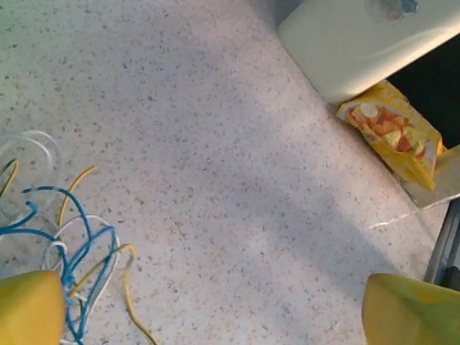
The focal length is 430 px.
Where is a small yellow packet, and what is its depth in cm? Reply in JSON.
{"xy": [404, 139], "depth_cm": 46.8}
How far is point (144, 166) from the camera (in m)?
0.297
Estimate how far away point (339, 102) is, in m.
0.491
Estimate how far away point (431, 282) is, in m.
0.446
